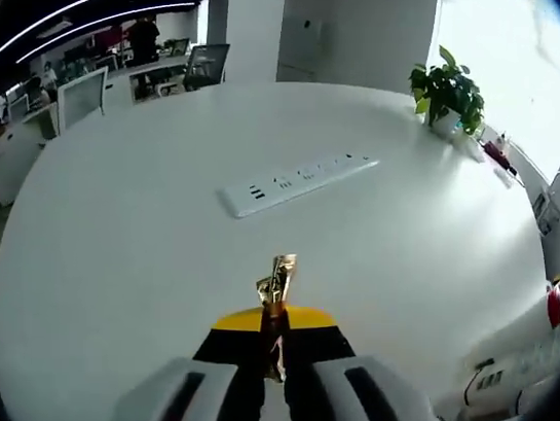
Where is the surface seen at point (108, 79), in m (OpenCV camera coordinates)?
(-1.418, -1.094, 1.127)

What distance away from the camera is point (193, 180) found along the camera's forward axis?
0.940 ft

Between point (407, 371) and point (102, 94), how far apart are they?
5.744 feet

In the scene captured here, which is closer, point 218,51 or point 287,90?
point 287,90

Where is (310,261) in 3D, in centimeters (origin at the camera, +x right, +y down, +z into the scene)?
(3.2, 5.2, 21.6)

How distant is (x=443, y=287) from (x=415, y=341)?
0.087m

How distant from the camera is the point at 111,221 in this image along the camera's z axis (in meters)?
0.216

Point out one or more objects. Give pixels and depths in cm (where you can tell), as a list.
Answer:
- white power strip (297,180): 31.0 cm
- potted green plant (446,93)

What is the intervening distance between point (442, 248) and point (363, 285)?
15.7 cm

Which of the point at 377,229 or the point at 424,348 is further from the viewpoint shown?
the point at 377,229

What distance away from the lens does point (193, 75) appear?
1.527 m

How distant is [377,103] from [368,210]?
29.59 inches

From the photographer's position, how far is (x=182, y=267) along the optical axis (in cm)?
19.3

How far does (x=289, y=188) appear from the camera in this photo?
0.962ft

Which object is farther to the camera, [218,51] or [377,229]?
[218,51]

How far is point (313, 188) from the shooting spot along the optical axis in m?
0.300

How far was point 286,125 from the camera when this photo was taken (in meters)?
0.451

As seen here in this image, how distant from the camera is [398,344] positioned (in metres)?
0.155
